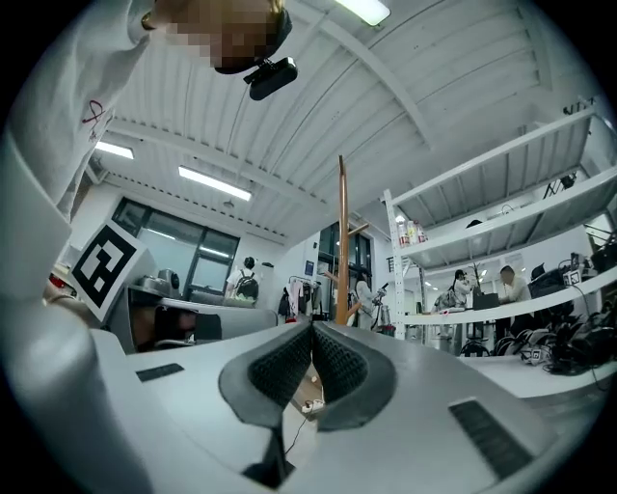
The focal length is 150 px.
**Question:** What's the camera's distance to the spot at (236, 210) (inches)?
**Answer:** Depth: 122.2 inches.

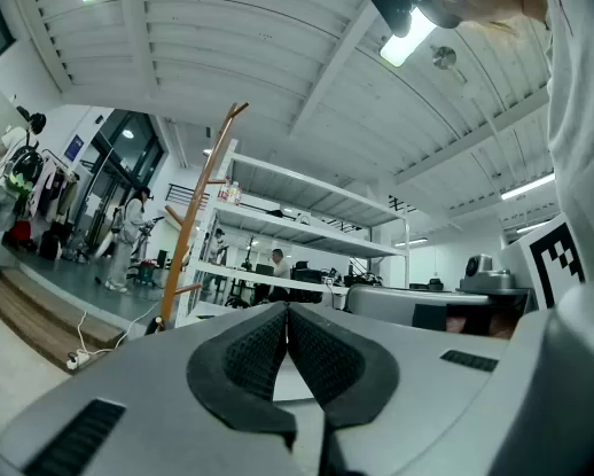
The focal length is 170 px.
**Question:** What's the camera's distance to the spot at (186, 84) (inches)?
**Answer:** Depth: 52.5 inches.

